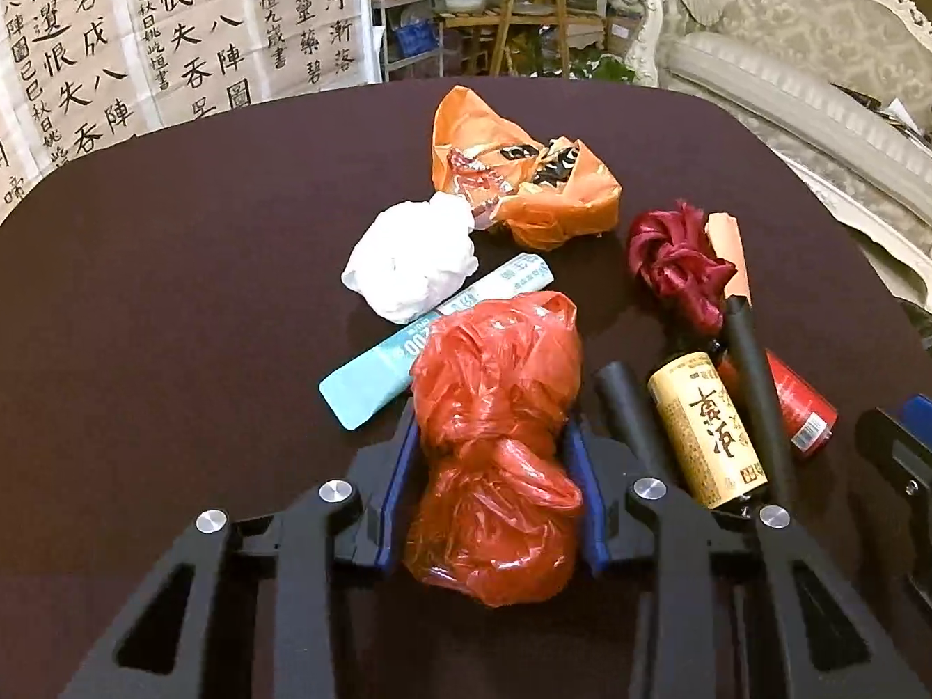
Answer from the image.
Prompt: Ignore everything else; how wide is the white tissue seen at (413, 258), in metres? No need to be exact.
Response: 0.05 metres.

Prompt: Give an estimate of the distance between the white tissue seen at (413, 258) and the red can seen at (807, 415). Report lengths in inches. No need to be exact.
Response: 6 inches.

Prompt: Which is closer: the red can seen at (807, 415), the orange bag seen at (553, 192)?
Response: The red can.

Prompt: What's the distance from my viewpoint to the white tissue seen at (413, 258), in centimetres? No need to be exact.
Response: 14 centimetres.

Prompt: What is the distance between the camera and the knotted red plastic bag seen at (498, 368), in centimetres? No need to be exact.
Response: 10 centimetres.

